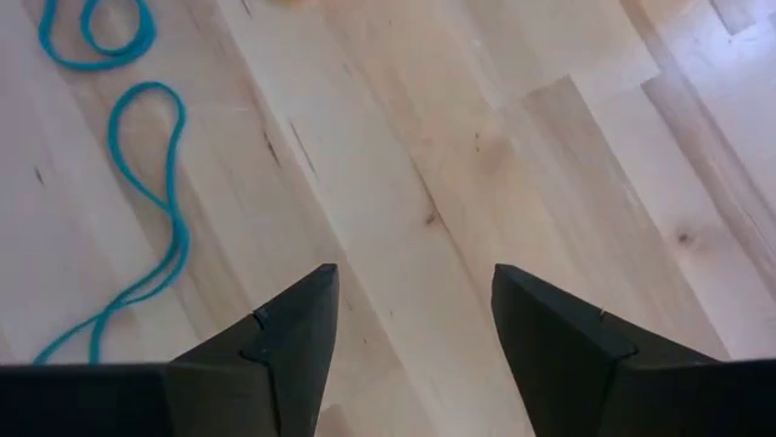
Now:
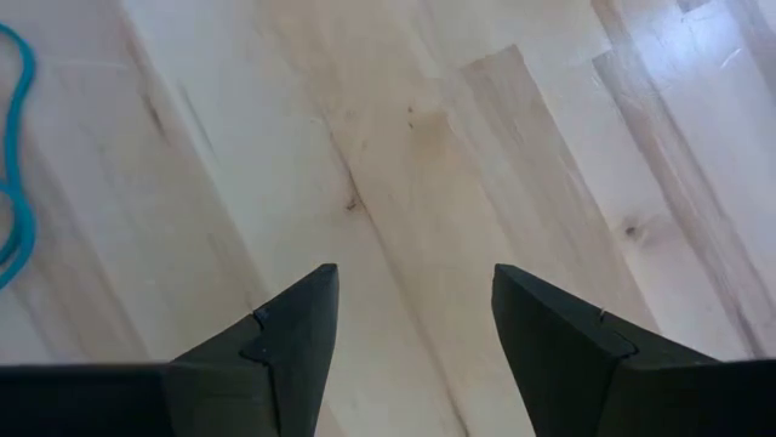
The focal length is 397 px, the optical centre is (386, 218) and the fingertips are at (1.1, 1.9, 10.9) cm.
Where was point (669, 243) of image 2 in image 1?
[723, 250]
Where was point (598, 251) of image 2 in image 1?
[652, 258]
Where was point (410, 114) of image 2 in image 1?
[477, 139]
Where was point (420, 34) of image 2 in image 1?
[484, 70]
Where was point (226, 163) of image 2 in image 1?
[327, 185]
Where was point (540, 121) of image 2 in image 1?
[593, 142]
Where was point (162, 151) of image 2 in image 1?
[276, 177]
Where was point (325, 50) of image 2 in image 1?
[404, 88]
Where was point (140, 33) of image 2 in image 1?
[257, 82]
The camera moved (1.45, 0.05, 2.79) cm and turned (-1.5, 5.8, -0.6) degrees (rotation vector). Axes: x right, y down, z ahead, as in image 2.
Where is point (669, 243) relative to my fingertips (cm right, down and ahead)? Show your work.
Match in image 1: (723, 250)
Lens distortion: small, but the parallax is too slight for a reliable depth
Depth by eye ≈ 17.2 cm
Right of the camera = (x - centre x) * depth / focal length = (669 - 386) * 17.2 / 397 = 12.3 cm
Down from the camera = (y - centre y) * depth / focal length = (243 - 218) * 17.2 / 397 = 1.1 cm
From the fingertips = (right, down, depth) - fingertips = (12.3, 1.1, 17.2) - (1.1, 1.9, 10.9) = (11.2, -0.8, 6.3) cm
Between the fingers? no
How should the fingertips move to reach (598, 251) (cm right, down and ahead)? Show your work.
Match in image 1: (652, 258)
Lens distortion: small
With the camera's turn undone = (652, 258) rotated by (1.5, -5.8, 0.6) degrees = (596, 248)
Disparity in y = 248 - 251 = -3 px, too small to triangulate
Depth by eye ≈ 16.6 cm
Right of the camera = (x - centre x) * depth / focal length = (598 - 386) * 16.6 / 397 = 8.9 cm
Down from the camera = (y - centre y) * depth / focal length = (251 - 218) * 16.6 / 397 = 1.4 cm
From the fingertips = (right, down, depth) - fingertips = (8.9, 1.4, 16.6) - (1.1, 1.9, 10.9) = (7.8, -0.5, 5.7) cm
Between the fingers? no
